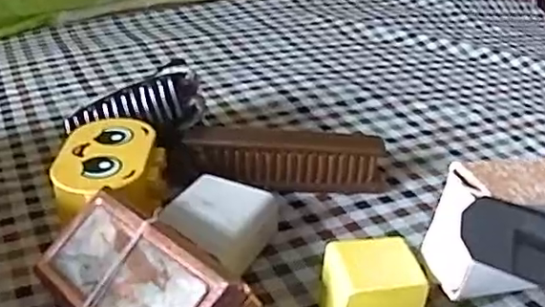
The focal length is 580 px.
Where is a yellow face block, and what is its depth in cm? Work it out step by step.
Pixel: (115, 154)
Edge pixels: (49, 176), (164, 162)
Size in pixels = sqrt((164 - 49)^2 + (176 - 162)^2) = 116 px
Physical size: about 4.7 cm
Depth = focal length * physical size / size in pixels = 580 * 4.7 / 116 = 23.5 cm
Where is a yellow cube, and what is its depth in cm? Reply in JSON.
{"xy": [370, 279], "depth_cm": 17.4}
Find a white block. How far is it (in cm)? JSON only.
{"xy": [227, 218], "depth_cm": 21.5}
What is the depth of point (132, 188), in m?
0.219
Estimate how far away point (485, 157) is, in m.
0.297
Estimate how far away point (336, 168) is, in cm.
25.8
